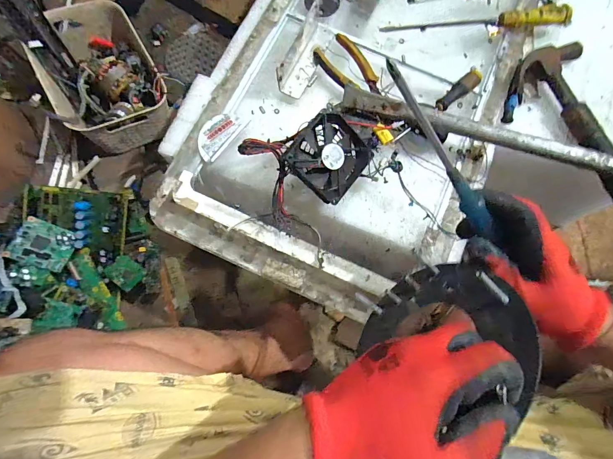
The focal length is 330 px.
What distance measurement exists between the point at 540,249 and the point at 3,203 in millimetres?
962

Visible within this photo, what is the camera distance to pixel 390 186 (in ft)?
1.484

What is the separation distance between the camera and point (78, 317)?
68.1 centimetres

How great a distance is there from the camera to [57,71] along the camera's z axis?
26.50 inches

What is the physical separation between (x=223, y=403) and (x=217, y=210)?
23.1 cm

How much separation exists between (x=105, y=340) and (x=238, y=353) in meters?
0.193

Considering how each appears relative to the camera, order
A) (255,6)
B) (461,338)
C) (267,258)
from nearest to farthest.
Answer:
(461,338) < (267,258) < (255,6)

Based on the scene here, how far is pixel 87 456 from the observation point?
28.0 centimetres

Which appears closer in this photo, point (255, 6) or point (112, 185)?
point (255, 6)

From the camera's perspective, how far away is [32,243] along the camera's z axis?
65.6 centimetres

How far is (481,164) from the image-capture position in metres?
0.454

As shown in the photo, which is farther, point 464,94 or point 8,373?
point 464,94

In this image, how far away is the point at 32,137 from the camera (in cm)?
76.7

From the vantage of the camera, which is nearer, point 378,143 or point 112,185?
point 378,143

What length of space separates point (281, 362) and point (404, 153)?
0.403 metres

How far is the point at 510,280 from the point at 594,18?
0.525m

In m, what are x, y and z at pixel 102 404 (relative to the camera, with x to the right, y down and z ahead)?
(-0.171, 0.146, 0.294)

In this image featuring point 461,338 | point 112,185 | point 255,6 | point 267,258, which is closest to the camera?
point 461,338

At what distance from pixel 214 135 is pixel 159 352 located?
28.6 cm

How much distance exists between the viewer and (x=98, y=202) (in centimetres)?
69.8

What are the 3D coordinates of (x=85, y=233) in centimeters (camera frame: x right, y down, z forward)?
(-45.2, 0.6, 70.0)

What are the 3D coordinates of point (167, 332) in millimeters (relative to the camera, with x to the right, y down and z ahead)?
(-168, 124, 416)

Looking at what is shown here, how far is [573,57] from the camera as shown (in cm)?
47.0
